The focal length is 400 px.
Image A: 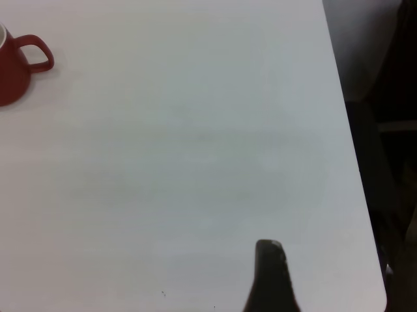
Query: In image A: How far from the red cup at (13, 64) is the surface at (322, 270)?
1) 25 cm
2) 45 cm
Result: 2)
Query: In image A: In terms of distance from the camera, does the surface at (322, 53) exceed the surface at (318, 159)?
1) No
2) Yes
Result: 2)
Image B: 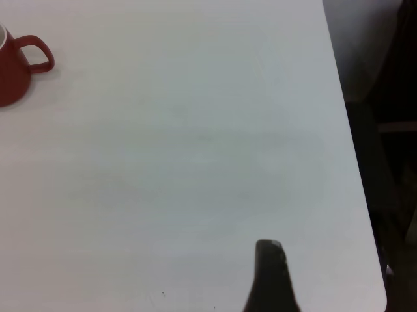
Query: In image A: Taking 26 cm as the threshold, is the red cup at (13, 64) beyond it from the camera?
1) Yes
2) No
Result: 1)
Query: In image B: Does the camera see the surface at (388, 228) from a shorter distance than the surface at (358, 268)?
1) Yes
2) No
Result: 2)
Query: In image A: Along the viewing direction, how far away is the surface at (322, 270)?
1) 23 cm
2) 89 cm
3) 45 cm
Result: 3)
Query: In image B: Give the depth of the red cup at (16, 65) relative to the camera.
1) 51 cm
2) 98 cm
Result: 1)
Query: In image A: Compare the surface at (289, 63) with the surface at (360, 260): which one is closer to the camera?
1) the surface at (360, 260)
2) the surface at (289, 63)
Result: 1)
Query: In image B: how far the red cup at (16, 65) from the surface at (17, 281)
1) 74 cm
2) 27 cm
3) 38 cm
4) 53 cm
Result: 2)
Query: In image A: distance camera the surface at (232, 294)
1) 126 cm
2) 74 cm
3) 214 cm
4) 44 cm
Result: 4)
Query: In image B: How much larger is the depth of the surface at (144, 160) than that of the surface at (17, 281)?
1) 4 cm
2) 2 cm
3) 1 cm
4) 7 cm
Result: 4)
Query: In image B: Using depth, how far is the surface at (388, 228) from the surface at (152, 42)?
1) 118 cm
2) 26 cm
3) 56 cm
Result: 3)
